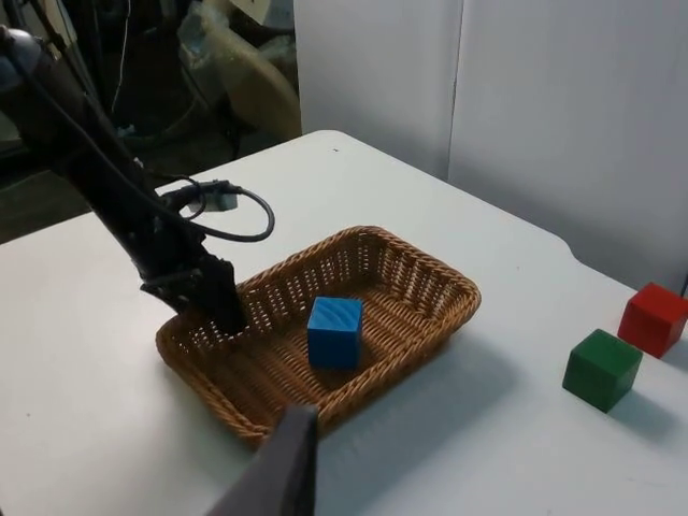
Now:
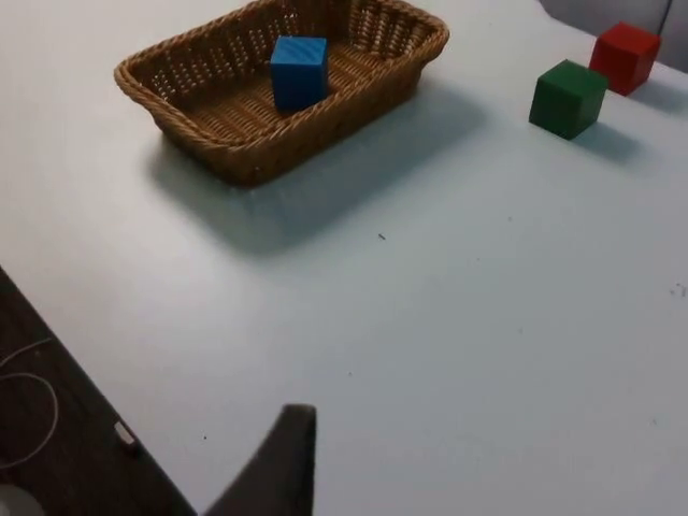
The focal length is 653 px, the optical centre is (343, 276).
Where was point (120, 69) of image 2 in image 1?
[163, 333]
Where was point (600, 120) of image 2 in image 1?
[634, 388]
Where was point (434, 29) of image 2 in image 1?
[466, 292]
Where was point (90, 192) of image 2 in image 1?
[122, 462]
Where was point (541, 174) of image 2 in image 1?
[579, 454]
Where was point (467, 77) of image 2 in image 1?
[498, 329]
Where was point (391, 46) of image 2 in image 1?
[424, 298]
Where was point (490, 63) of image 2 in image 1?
[520, 313]
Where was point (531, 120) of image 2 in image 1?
[565, 387]
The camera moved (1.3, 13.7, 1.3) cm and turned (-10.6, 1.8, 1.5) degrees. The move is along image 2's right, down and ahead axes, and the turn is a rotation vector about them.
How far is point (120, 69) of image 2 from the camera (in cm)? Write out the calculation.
Match in image 1: (163, 333)
Lens distortion: small
Corrected for the turn = (163, 333) rotated by (10.6, -1.8, -1.5) degrees = (141, 217)
Shift in y = 217 - 69 = 148 px
Pixels from centre = 217 - 276 = -59 px
Depth = (focal length * move down - pixels from centre * move ahead) / shift = (653 * 13.7 - (-59) * 1.3) / 148 = (8946.1 - (-76.7)) / 148 = 9022.8 / 148 = 61.0 cm
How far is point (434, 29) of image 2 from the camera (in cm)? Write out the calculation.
Match in image 1: (466, 292)
Lens distortion: small
Corrected for the turn = (466, 292) rotated by (10.6, -1.8, -1.5) degrees = (445, 168)
Shift in y = 168 - 29 = 139 px
Pixels from centre = 168 - 276 = -108 px
Depth = (focal length * move down - pixels from centre * move ahead) / shift = (653 * 13.7 - (-108) * 1.3) / 139 = (8946.1 - (-140.4)) / 139 = 9086.5 / 139 = 65.4 cm
